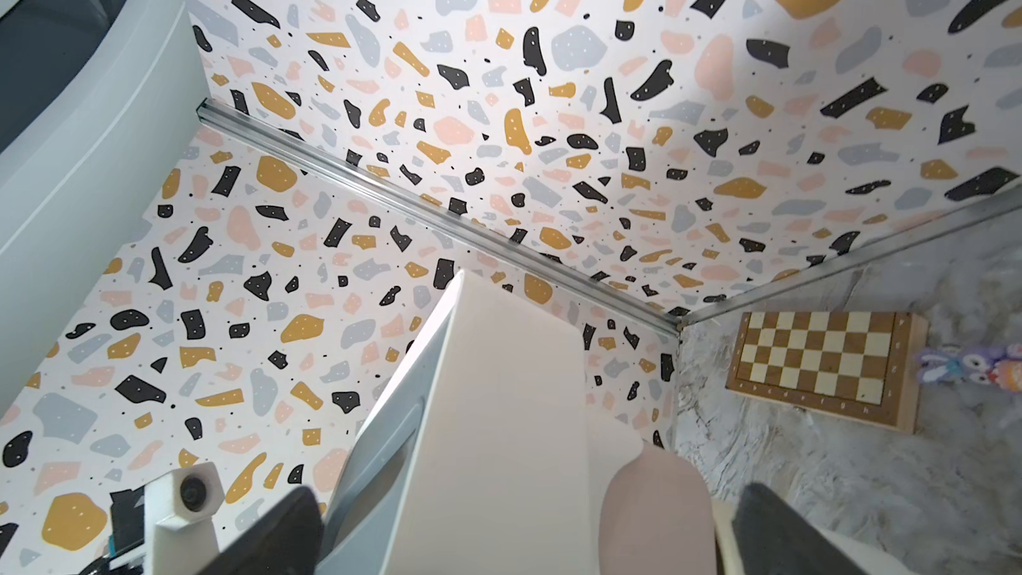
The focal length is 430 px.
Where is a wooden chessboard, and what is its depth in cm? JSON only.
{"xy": [827, 363], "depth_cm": 53.2}
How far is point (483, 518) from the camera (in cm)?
12.1
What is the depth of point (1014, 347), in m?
0.38
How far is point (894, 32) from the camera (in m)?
0.38
